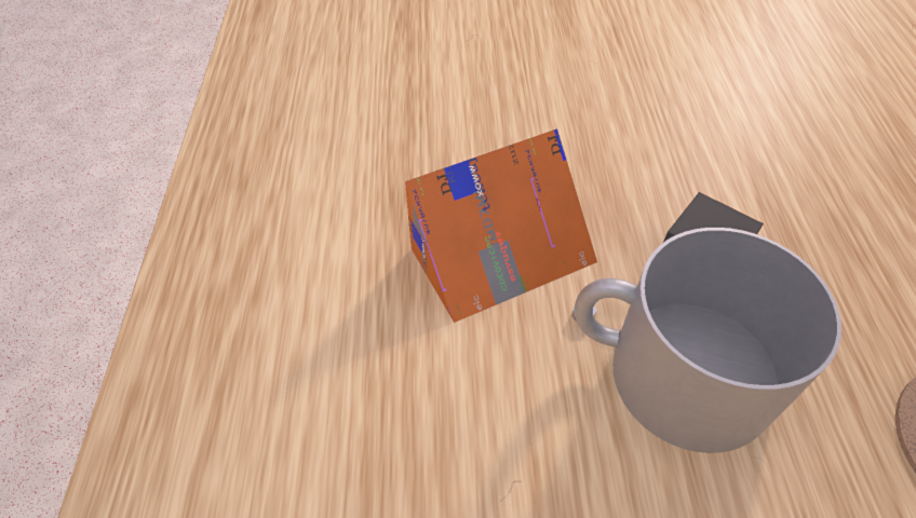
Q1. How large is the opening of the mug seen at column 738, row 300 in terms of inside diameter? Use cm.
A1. 9 cm

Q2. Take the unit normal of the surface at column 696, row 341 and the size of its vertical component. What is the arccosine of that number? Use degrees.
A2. 0°

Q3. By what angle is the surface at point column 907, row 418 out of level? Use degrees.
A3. 0°

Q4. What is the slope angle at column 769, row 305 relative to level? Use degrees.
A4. 89°

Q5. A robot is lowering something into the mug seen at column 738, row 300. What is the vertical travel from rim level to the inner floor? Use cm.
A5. 7 cm

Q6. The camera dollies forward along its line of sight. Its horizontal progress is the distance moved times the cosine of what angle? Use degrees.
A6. 52°

